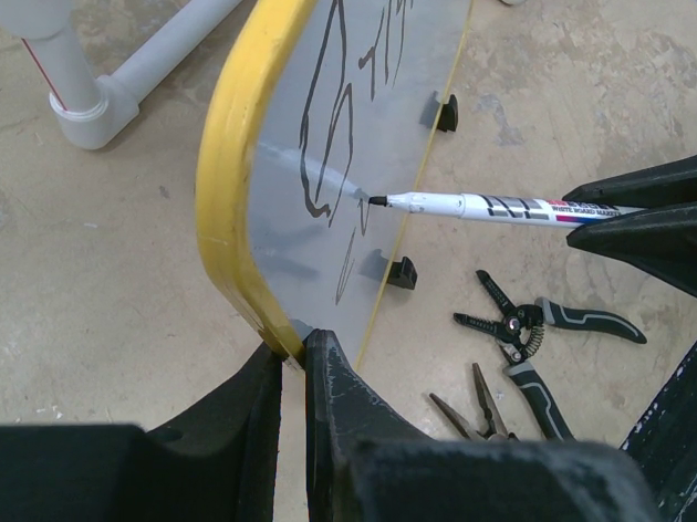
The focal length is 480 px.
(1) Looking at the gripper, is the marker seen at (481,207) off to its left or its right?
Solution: right
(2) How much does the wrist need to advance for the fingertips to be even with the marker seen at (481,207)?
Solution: 50 millimeters
